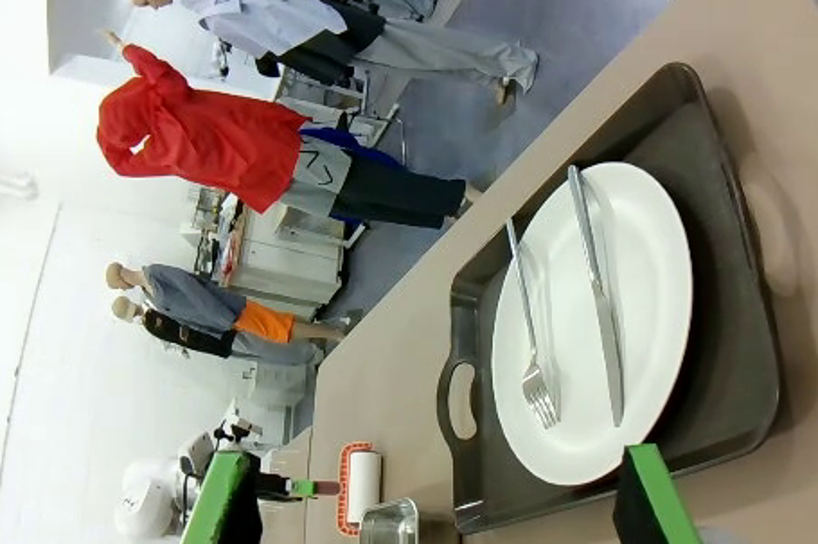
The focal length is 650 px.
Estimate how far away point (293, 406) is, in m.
5.675
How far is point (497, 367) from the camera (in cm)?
61.2
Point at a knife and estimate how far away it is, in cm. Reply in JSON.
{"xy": [610, 336], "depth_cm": 47.5}
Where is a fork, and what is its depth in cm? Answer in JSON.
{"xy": [538, 394], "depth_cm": 54.3}
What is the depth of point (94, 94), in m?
4.165
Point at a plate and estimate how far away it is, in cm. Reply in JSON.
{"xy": [637, 227], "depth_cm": 47.3}
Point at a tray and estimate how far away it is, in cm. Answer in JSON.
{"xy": [721, 412], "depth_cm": 37.8}
